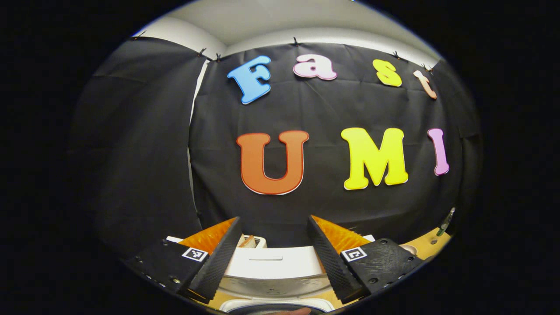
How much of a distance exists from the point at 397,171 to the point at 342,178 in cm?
26.5

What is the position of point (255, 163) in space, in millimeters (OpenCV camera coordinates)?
(-95, 17, 563)

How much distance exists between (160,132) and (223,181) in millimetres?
382

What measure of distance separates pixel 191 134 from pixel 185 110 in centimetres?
14.2

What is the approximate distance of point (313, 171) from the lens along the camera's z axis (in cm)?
52.3

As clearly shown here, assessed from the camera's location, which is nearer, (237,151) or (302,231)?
(302,231)

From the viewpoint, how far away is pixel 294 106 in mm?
559

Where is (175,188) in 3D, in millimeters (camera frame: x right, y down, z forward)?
(-454, 140, 476)

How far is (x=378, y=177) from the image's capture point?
1.514 ft

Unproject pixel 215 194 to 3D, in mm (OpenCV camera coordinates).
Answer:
(-283, 172, 555)

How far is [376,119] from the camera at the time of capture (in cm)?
47.2

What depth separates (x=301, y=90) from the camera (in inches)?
21.79

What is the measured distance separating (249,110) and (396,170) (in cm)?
72.5

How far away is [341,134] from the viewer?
1.679 feet

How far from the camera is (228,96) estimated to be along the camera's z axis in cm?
61.6

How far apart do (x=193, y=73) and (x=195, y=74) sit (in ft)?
0.066

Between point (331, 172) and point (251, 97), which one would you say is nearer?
point (331, 172)

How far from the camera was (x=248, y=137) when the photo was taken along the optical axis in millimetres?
582

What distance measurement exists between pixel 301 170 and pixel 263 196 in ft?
0.621

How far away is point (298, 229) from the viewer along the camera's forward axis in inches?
19.61
